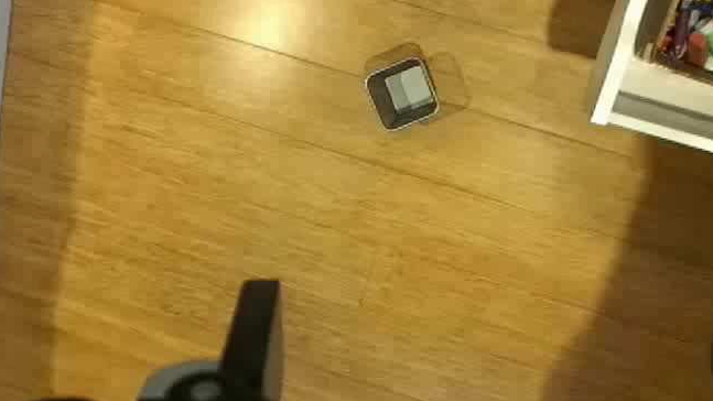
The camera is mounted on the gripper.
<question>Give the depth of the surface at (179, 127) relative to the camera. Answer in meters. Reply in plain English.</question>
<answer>It's 1.45 metres away.</answer>
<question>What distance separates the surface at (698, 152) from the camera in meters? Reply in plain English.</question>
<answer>1.30 metres.</answer>
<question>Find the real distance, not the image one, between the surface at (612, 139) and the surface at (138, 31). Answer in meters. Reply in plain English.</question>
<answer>They're about 0.83 metres apart.</answer>
